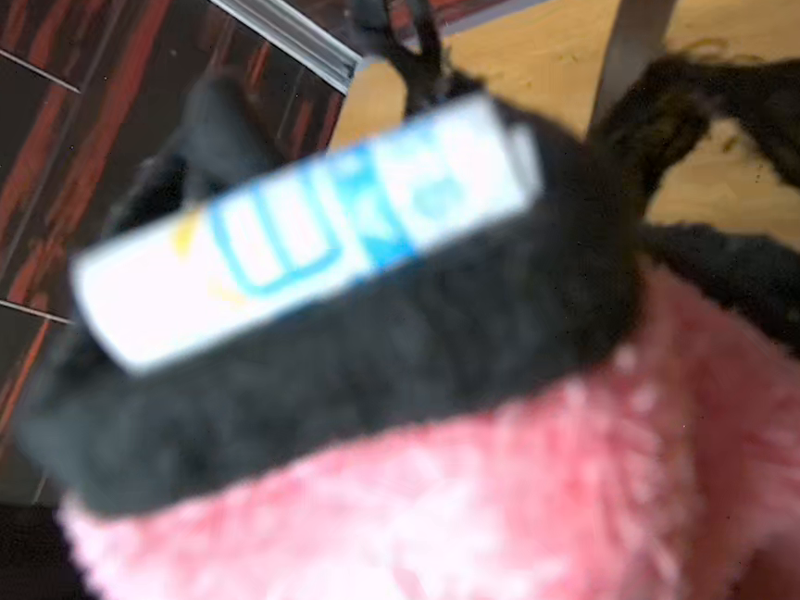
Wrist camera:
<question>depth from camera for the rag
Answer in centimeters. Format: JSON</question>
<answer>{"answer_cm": 4.5}</answer>
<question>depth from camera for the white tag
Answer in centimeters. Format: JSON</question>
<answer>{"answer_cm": 4.9}</answer>
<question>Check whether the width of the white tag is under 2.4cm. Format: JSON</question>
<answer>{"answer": true}</answer>
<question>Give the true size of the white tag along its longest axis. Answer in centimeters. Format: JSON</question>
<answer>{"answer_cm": 3.9}</answer>
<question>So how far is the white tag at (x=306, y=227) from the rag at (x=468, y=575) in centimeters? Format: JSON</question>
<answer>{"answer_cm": 2.7}</answer>
